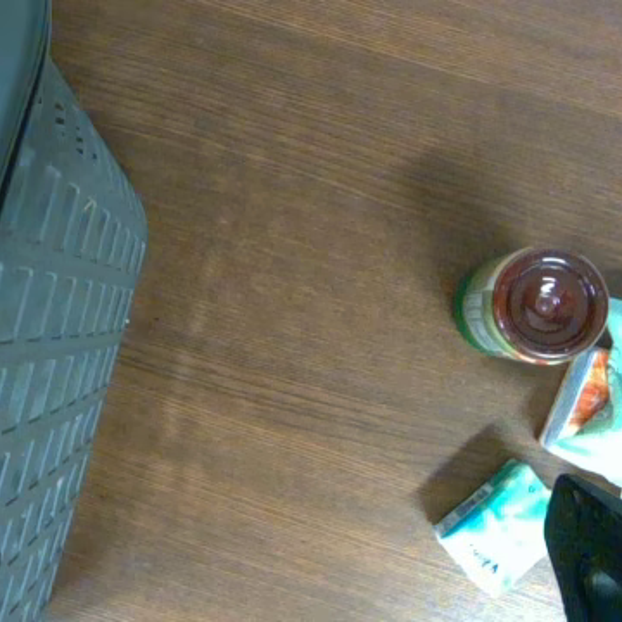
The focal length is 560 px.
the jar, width Roughly 83 millimeters.
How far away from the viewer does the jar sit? Roughly 312 millimeters.
